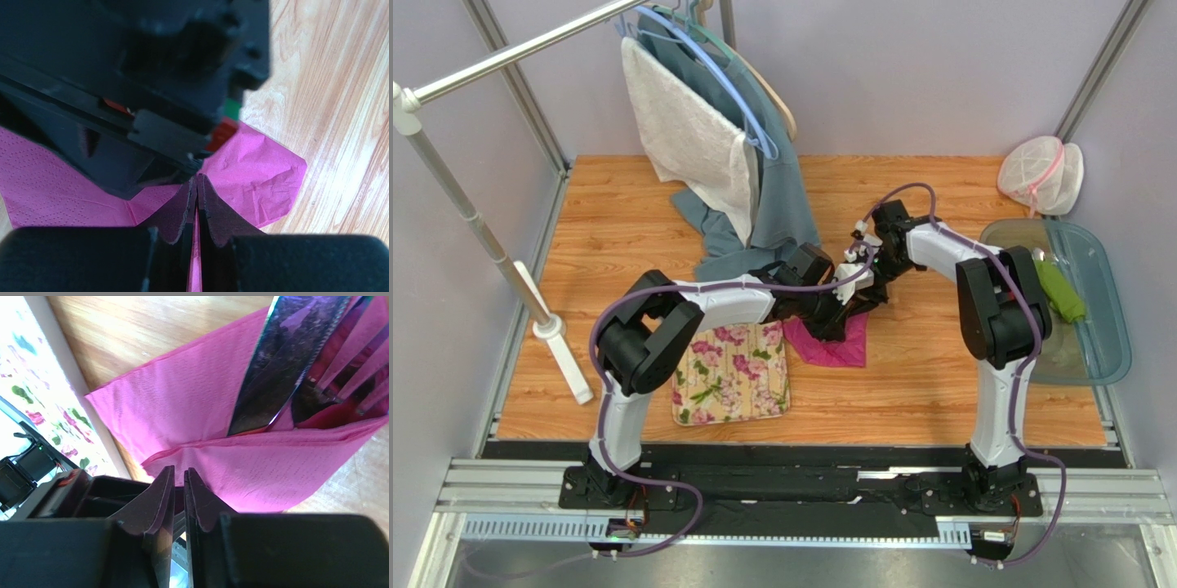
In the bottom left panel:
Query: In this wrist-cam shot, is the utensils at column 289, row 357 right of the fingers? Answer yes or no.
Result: yes
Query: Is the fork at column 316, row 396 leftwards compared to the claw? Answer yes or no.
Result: no
